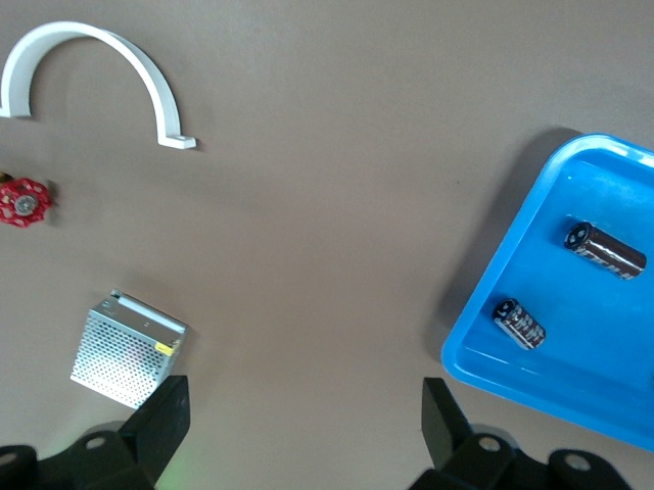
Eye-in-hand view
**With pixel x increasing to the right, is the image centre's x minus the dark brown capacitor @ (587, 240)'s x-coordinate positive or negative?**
negative

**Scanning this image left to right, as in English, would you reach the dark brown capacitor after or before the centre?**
after

